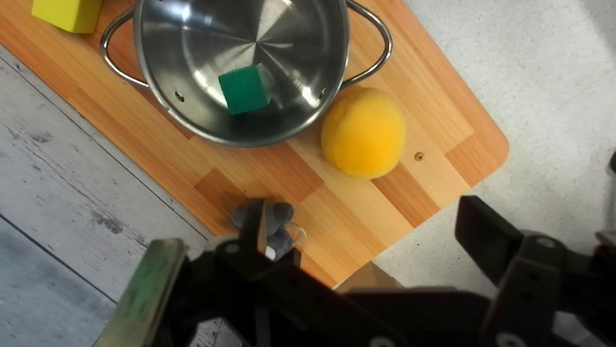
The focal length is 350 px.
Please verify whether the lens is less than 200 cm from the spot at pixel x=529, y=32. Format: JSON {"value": true}
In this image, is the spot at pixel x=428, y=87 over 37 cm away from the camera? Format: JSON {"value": false}
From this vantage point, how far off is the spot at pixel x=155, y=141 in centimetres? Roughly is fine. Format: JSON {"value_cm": 30}
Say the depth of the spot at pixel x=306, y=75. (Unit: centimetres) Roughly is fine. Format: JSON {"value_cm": 27}
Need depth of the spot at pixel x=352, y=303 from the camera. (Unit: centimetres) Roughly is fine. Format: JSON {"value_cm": 8}
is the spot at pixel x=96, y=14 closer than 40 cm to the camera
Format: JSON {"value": true}
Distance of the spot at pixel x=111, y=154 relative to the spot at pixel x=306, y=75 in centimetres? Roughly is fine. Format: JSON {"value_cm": 17}
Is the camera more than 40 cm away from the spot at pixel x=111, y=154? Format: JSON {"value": false}
